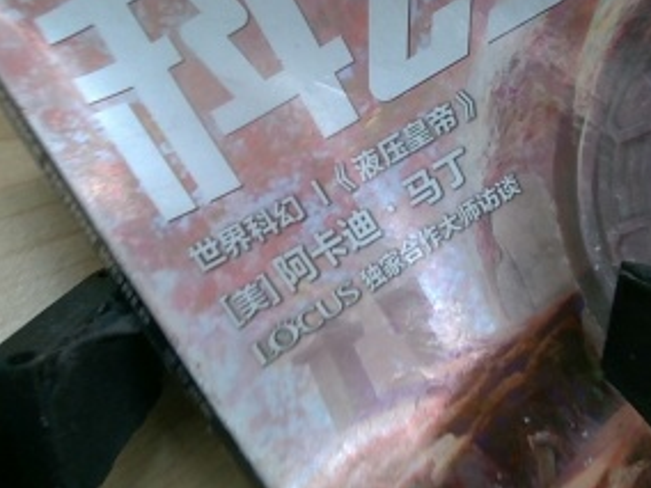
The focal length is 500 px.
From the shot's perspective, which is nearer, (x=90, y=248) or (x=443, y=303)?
(x=443, y=303)

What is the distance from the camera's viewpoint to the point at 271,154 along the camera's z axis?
3.06 inches

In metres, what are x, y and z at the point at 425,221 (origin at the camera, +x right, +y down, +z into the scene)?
(0.017, -0.004, 0.083)

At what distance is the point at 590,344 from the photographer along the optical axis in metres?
0.086

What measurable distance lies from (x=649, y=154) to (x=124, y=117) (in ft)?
0.296

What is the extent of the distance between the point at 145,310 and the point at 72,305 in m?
0.010

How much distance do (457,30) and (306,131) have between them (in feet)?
0.103

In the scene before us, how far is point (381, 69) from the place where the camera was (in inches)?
3.23

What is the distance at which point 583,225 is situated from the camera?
0.088 m

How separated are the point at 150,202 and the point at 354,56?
40mm

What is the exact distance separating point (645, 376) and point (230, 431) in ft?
0.205

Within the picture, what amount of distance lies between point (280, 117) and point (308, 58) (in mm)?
11

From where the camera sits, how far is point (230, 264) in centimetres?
7.3

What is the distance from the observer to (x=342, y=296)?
0.079 m

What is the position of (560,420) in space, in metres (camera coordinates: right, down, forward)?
(0.040, 0.030, 0.083)

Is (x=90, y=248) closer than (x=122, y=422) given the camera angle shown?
No

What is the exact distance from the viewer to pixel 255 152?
7.7 centimetres

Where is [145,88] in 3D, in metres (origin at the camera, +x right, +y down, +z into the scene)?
(-0.027, -0.023, 0.074)

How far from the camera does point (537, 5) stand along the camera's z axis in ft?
0.294

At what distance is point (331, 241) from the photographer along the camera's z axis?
79 mm

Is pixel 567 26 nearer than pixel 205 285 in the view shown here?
No
